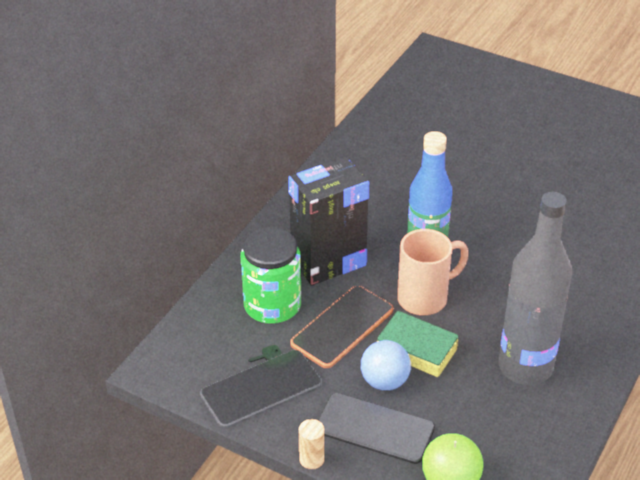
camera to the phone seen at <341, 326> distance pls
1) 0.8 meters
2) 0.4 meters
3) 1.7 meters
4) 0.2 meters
3)

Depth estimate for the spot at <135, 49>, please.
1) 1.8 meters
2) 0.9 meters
1)

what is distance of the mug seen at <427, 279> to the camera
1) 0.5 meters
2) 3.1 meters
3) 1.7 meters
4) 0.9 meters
3)

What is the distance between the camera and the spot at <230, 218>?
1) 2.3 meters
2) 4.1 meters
1)

